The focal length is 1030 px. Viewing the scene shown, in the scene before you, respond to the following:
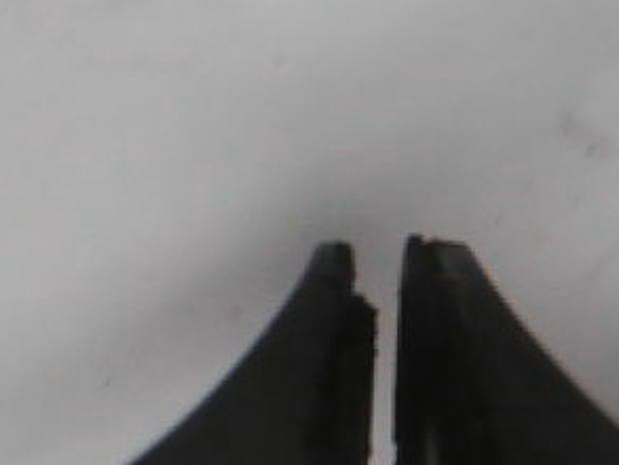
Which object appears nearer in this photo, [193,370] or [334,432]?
[334,432]

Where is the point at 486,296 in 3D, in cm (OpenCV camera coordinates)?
(1.8, 0.7, 10.6)

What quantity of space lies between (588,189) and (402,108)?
47mm

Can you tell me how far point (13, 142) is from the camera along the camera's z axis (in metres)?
0.246

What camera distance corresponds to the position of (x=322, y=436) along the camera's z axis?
0.268 feet

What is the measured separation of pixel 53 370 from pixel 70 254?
26mm

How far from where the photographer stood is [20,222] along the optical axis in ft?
0.811

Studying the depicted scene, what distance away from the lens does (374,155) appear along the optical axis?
0.239m

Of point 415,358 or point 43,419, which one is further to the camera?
point 43,419

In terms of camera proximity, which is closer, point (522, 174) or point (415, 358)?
point (415, 358)

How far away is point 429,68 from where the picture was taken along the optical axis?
0.236m

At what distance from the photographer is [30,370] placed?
0.249m

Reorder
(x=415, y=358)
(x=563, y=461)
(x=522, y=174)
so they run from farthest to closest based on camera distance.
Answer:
1. (x=522, y=174)
2. (x=415, y=358)
3. (x=563, y=461)

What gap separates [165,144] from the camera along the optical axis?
243 millimetres

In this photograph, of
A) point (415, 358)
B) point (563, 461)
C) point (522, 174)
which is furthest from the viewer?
point (522, 174)

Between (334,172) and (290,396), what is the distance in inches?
6.06

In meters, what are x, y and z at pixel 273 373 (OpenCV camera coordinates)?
(-0.003, 0.012, 0.093)

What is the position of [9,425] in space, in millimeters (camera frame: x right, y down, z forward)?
(-67, 42, 251)

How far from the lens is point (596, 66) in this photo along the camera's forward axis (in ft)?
0.763

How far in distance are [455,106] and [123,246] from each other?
83 mm

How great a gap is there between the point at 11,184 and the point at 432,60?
0.101 meters

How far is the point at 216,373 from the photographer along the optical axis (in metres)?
0.246

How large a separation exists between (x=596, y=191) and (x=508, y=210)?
0.021 m
